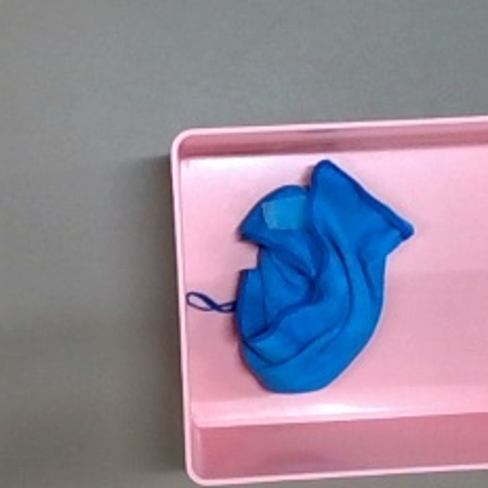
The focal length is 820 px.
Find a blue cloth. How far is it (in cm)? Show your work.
Position in the image: (310, 301)
Opposite edges: (244, 359), (373, 196)
Size in pixels = sqrt((373 - 244)^2 + (359 - 196)^2) = 208 px
Physical size: about 15.9 cm
Depth = focal length * physical size / size in pixels = 820 * 15.9 / 208 = 62.7 cm
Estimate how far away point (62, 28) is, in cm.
61.9
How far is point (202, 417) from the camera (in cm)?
65.5
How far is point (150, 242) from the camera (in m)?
0.640
